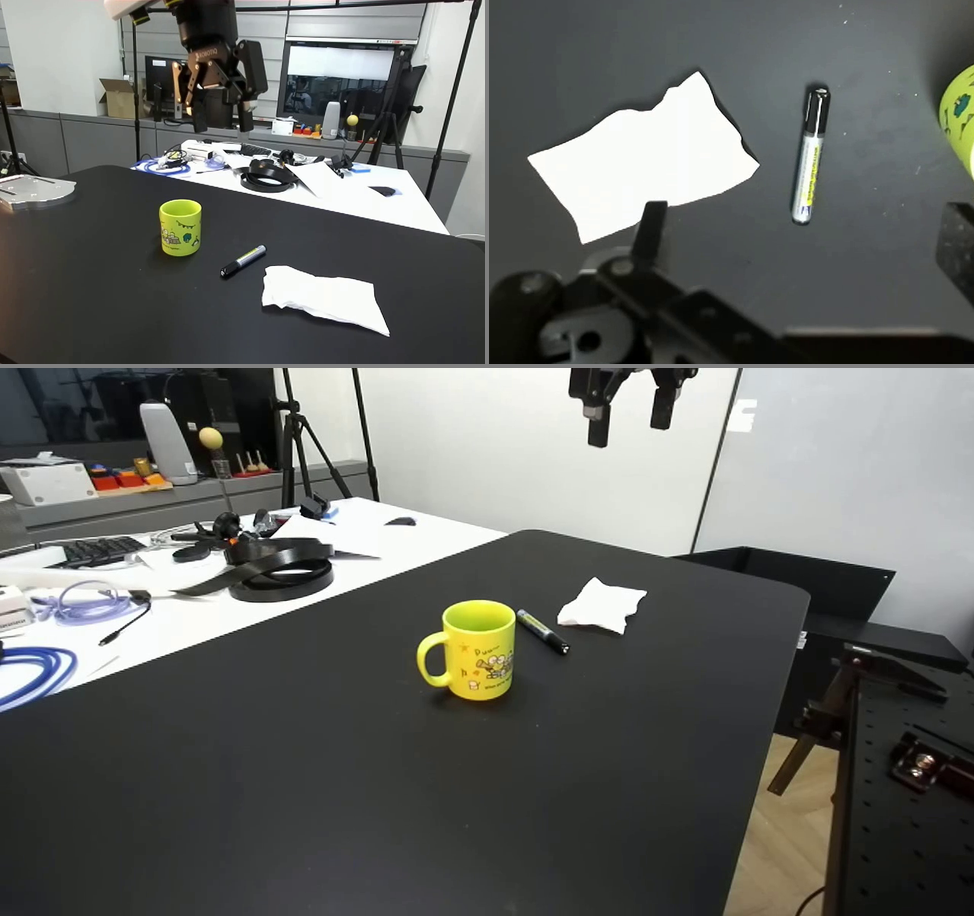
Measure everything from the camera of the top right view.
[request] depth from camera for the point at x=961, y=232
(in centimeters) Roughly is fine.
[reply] Relative to the camera, the point at x=961, y=232 sits at a depth of 15 cm.
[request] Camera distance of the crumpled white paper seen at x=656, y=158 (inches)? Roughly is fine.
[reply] The camera is separated from the crumpled white paper seen at x=656, y=158 by 19 in.
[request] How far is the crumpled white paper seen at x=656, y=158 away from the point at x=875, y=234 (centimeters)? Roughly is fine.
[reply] In the real scene, the crumpled white paper seen at x=656, y=158 and the point at x=875, y=234 are separated by 22 cm, point to point.
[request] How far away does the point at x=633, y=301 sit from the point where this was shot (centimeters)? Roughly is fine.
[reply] The z-distance from the camera to the point at x=633, y=301 is 10 cm.
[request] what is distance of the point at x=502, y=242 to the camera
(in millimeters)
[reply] The camera sees the point at x=502, y=242 at a depth of 544 mm.
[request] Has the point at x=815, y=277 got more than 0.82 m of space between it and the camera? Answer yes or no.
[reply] no
